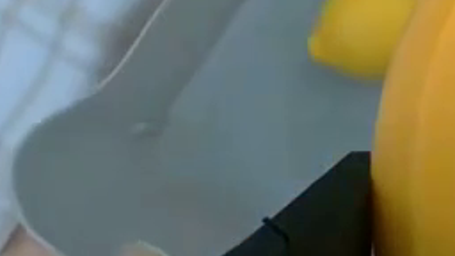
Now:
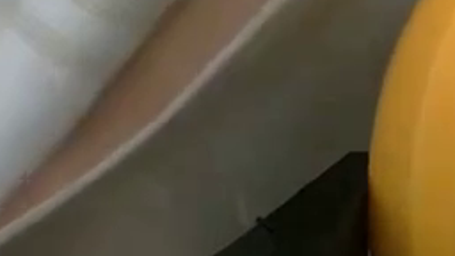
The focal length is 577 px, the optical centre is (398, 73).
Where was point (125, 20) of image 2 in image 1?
[112, 46]
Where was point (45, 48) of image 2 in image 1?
[77, 66]
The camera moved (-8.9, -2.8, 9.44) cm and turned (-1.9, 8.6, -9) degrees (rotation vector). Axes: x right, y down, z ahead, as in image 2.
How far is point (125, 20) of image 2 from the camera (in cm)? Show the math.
In image 1: (112, 46)
Lens distortion: small
Corrected for the turn = (112, 46) rotated by (1.9, -8.6, 9) degrees = (4, -33)
Disparity in x = 4 − 125 = -121 px
Pixels from centre = 4 − 398 = -394 px
Depth = (focal length × move right − pixels from centre × move ahead) ÷ disparity = (577 × (-8.9) − (-394) × 9.44) ÷ (-121) = (-5135.3 − (-3719.36)) ÷ (-121) = -1415.94 ÷ (-121) = 11.7 cm
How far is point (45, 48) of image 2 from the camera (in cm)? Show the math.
In image 1: (77, 66)
Lens distortion: small
Corrected for the turn = (77, 66) rotated by (1.9, -8.6, 9) degrees = (-41, -18)
Disparity in x = -41 − 45 = -86 px
Pixels from centre = -41 − 398 = -439 px
Depth = (focal length × move right − pixels from centre × move ahead) ÷ disparity = (577 × (-8.9) − (-439) × 9.44) ÷ (-86) = (-5135.3 − (-4144.16)) ÷ (-86) = -991.14 ÷ (-86) = 11.5 cm
